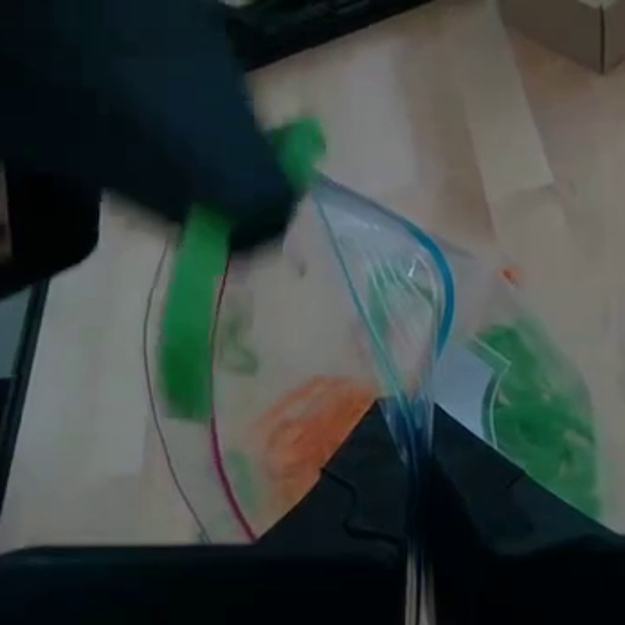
TCP to the small cardboard box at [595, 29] along tool axis ... 318 mm
the small cardboard box height off gripper centerline, wrist view ... 104 mm up
the small cardboard box lateral displacement relative to the gripper ... 150 mm to the right
